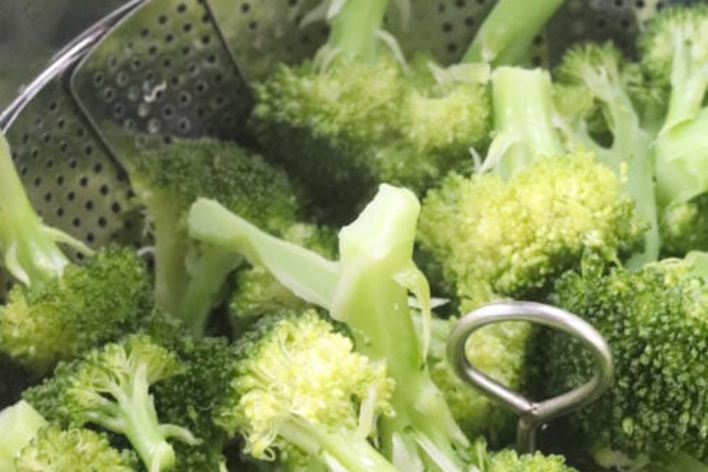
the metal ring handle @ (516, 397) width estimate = 3.2 centimeters.
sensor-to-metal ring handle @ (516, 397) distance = 49.0 centimeters.
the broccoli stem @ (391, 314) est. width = 1.8 centimeters.
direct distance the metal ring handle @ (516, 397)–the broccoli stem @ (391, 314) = 3.0 centimeters.
